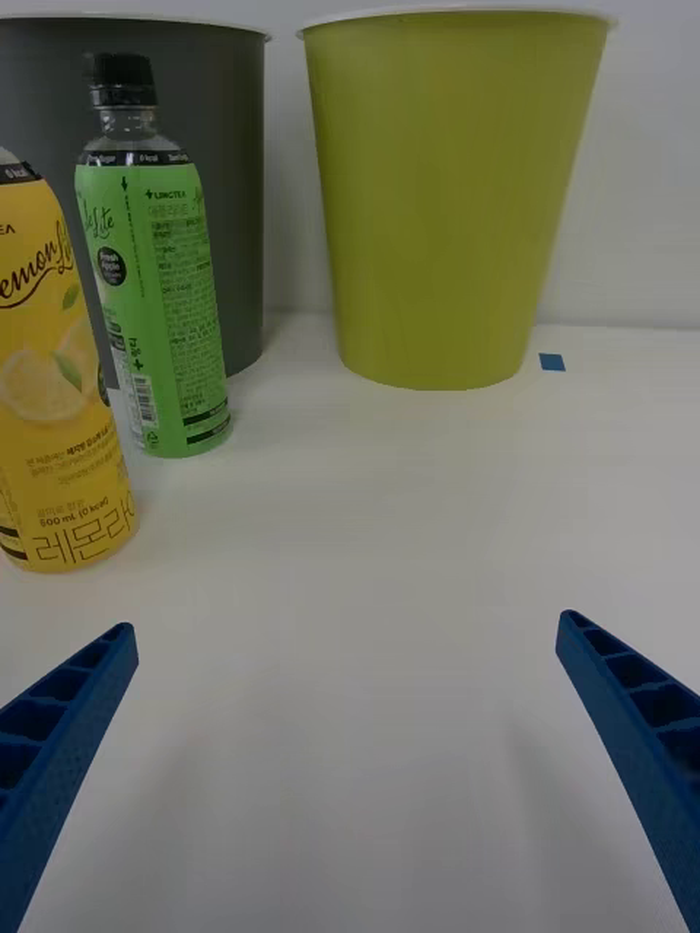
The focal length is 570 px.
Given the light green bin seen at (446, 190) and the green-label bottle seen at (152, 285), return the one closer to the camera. the green-label bottle
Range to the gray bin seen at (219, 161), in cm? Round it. 37 cm
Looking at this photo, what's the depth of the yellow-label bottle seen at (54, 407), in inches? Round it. 9 in
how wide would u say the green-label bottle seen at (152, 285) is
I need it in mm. 62 mm
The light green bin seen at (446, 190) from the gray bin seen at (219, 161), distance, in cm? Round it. 15 cm
